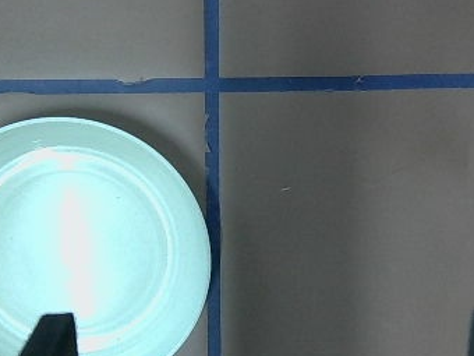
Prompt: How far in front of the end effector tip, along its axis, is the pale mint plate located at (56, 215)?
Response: 28.6 cm from the fingertips.

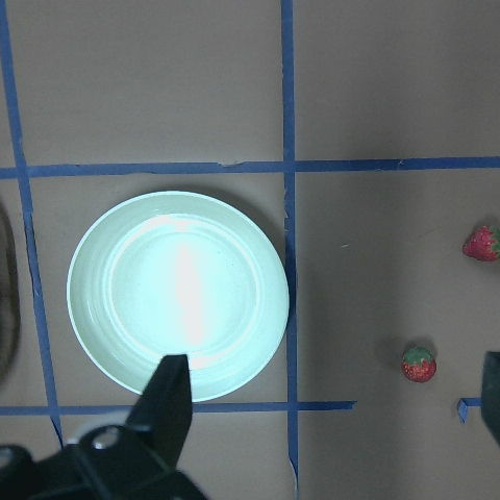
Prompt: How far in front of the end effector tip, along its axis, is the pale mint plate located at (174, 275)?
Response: 28.3 cm from the fingertips.

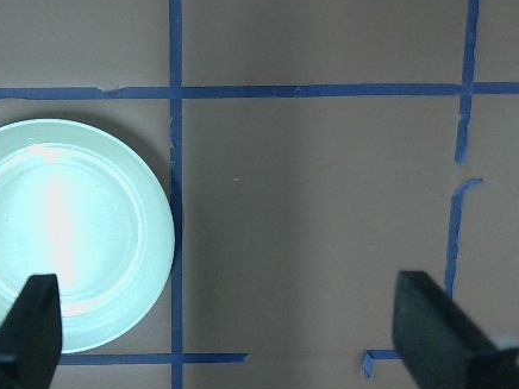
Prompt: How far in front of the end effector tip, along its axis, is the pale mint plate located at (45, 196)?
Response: 29.3 cm from the fingertips.

